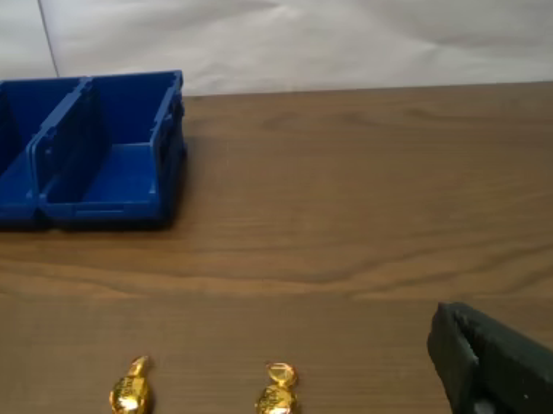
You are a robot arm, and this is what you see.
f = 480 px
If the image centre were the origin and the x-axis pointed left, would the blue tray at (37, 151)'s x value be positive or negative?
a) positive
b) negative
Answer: a)
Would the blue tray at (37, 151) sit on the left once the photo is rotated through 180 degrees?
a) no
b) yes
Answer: a)
